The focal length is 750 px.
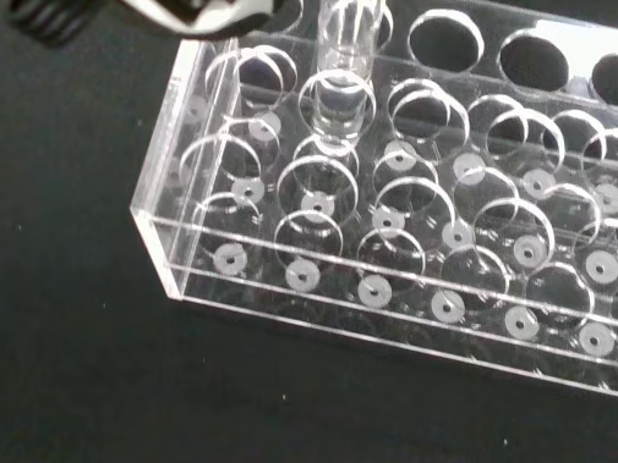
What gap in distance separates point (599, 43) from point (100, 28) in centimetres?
16.9

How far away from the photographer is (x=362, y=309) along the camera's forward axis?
0.784ft

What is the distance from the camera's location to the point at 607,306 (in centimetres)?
24.2

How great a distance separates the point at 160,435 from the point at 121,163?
0.301 feet

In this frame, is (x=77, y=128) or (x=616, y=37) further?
(x=77, y=128)

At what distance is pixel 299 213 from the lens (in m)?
0.24

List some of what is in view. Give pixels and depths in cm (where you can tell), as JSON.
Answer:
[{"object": "clear test tube", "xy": [345, 42]}, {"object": "rack", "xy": [425, 257], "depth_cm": 24.0}]

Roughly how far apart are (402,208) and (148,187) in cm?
9.9

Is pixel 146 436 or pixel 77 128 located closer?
pixel 146 436

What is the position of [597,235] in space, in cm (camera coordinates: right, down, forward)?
(9.5, 0.1, 24.8)

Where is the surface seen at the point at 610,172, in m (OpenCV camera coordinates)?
(0.100, -0.019, 0.251)

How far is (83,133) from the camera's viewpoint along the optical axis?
257 mm

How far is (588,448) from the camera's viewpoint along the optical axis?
0.762 feet

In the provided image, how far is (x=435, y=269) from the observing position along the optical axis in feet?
0.78

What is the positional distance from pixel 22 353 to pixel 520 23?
173 mm

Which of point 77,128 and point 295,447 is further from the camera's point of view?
point 77,128

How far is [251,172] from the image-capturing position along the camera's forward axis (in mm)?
244

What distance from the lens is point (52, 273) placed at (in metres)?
0.24
